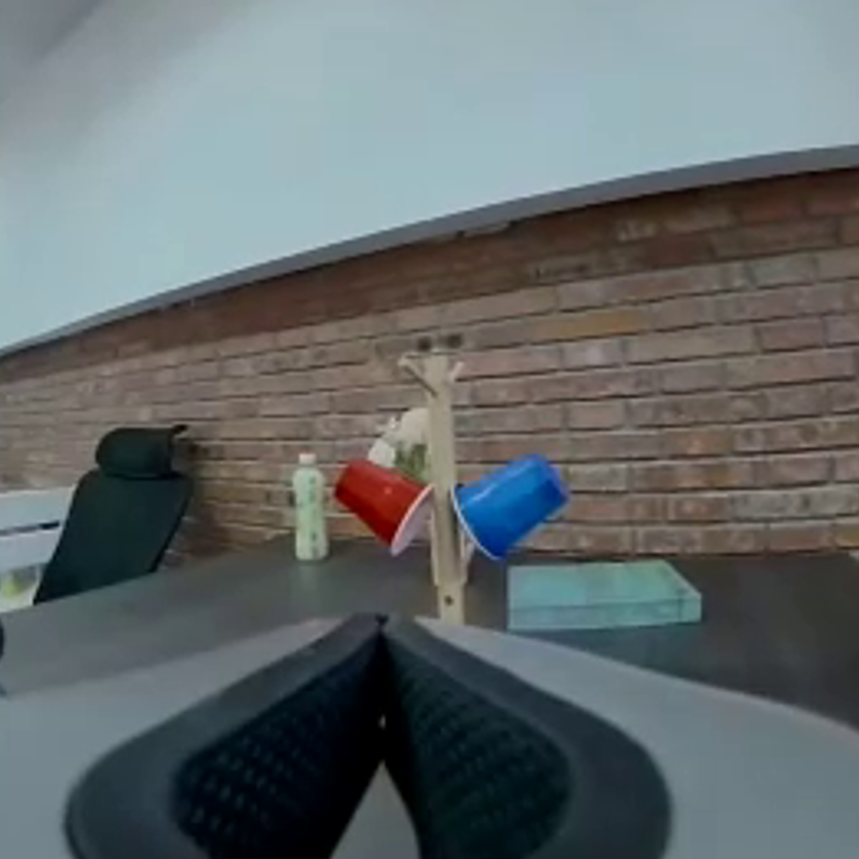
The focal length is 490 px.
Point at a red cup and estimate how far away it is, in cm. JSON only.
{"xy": [380, 495], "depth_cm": 42.8}
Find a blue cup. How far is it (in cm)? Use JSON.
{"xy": [501, 508], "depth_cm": 38.0}
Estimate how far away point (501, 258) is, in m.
1.01
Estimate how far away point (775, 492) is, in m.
0.72
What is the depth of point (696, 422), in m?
0.80
